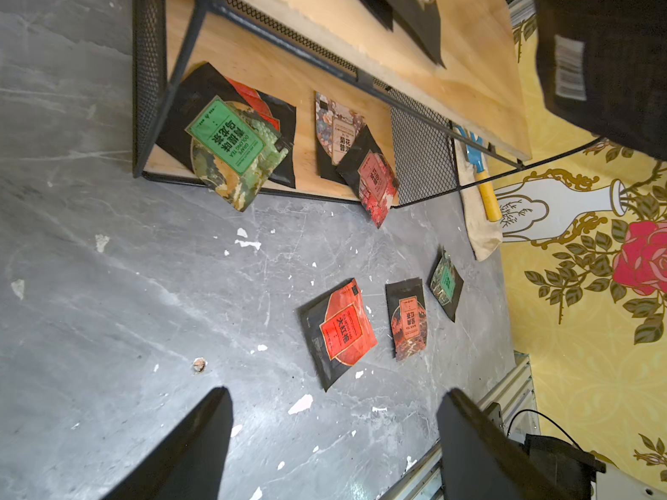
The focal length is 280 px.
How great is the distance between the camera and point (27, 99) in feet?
0.548

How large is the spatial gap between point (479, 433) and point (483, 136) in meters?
0.189

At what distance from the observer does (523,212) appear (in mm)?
665

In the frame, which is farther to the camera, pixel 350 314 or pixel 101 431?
pixel 350 314

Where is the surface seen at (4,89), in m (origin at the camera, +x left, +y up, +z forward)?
(0.192, 0.088, 0.161)

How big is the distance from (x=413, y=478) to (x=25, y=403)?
382 millimetres

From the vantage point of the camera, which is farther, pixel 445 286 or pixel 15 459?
pixel 445 286

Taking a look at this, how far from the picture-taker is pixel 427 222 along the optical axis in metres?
0.452

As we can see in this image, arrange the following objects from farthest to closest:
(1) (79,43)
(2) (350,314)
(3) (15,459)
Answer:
(2) (350,314), (1) (79,43), (3) (15,459)

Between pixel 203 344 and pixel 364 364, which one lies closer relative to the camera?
pixel 203 344

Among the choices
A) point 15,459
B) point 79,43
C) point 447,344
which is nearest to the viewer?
point 15,459

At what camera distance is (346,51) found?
111 millimetres

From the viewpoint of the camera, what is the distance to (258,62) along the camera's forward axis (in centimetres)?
25.9

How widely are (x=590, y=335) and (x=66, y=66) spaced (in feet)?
2.821

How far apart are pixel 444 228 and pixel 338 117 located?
0.270 meters

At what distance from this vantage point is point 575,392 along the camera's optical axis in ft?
2.025

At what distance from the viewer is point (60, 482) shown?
0.530ft

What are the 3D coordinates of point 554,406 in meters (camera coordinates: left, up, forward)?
(-0.494, -0.328, 0.646)

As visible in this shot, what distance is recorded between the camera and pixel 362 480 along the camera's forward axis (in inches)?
12.14

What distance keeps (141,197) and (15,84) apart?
8.5 centimetres

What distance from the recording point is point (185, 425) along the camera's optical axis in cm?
7.5

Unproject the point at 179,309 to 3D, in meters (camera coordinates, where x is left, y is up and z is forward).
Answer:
(0.114, -0.041, 0.210)

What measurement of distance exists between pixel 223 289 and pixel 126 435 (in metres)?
0.104
